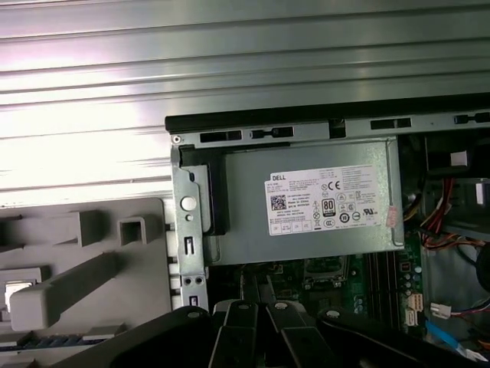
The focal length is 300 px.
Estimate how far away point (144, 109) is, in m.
0.364
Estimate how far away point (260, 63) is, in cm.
36.1
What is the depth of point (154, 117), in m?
0.364
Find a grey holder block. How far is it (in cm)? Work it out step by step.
Position in the image: (142, 229)
Edge pixels: (118, 231), (159, 229)
Span in pixels = √((159 − 118)² + (231 − 229)²) = 41 px
Physical span ≈ 4.8 cm
Distance from the camera = focal length × physical span ÷ span in pixels = 300 × 4.8 ÷ 41 = 35.1 cm
